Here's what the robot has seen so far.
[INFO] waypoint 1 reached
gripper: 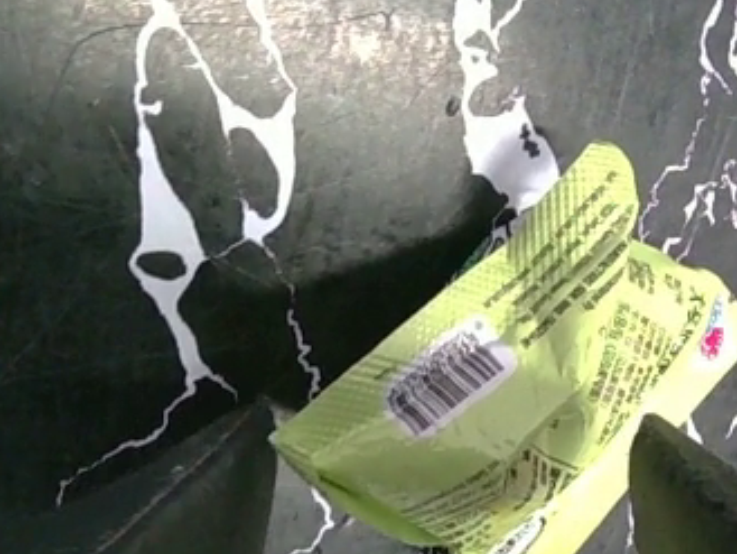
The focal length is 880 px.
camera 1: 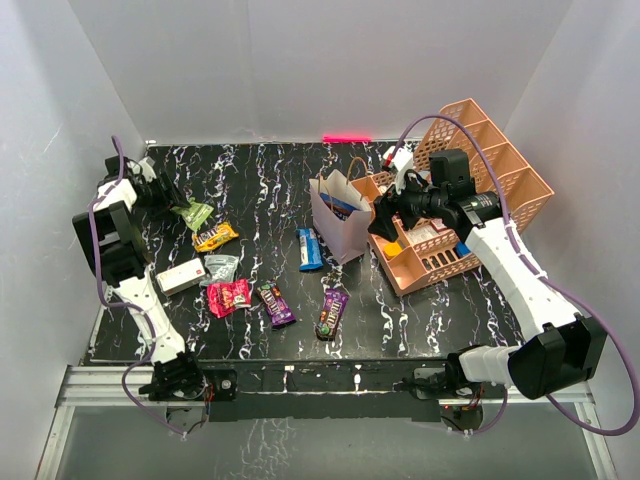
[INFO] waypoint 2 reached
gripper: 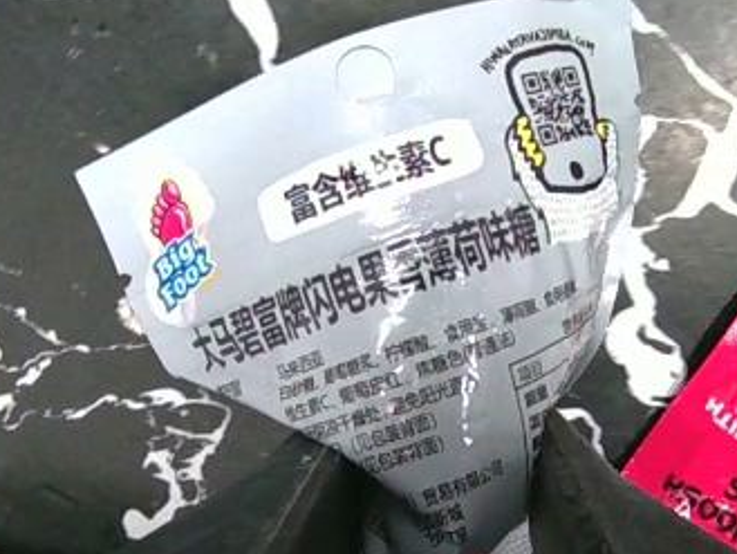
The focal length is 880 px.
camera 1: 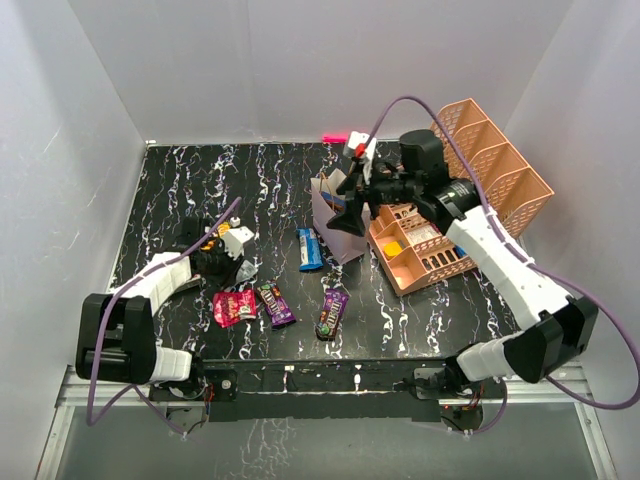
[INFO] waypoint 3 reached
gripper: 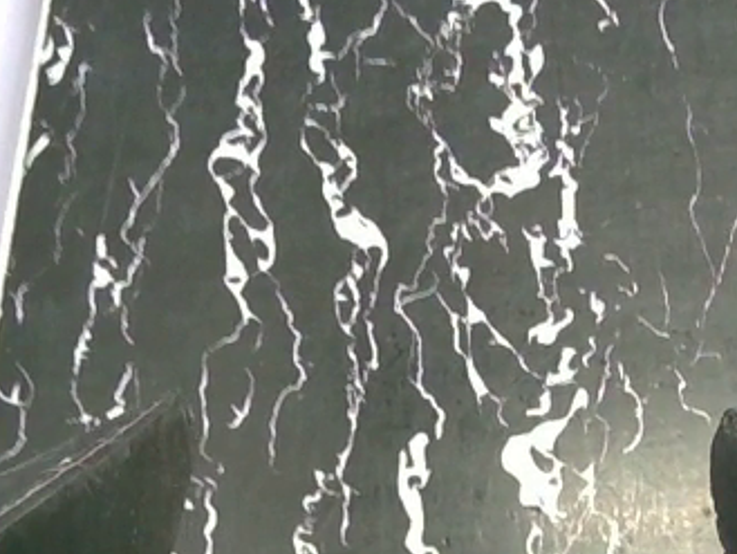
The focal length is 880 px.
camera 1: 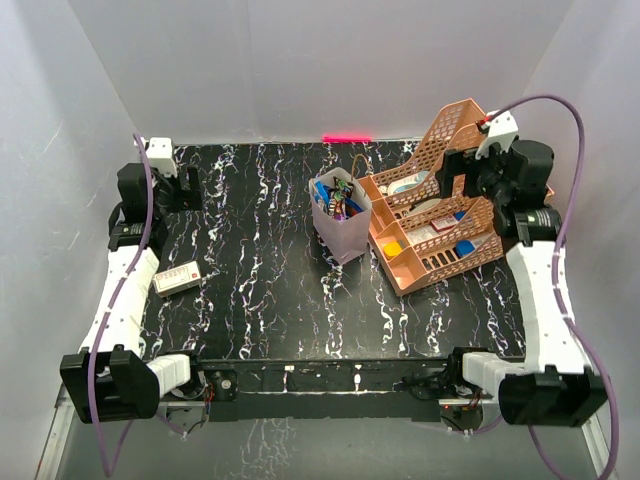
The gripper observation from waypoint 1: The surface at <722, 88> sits 17.3 centimeters from the camera.
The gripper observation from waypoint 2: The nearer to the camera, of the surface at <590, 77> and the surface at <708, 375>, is the surface at <590, 77>.
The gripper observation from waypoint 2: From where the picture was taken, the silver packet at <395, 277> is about 11.4 centimeters away.
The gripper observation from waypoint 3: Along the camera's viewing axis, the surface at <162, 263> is 44.0 centimeters out.
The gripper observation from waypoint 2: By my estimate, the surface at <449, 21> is 11.9 centimeters from the camera.
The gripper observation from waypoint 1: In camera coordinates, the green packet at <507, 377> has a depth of 13.7 centimeters.
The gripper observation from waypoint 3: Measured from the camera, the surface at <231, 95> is 46.8 centimeters away.
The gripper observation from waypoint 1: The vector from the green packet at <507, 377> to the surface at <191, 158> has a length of 5.8 centimeters.
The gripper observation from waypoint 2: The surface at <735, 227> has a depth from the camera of 14.4 centimeters.
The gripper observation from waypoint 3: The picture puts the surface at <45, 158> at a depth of 47.2 centimeters.
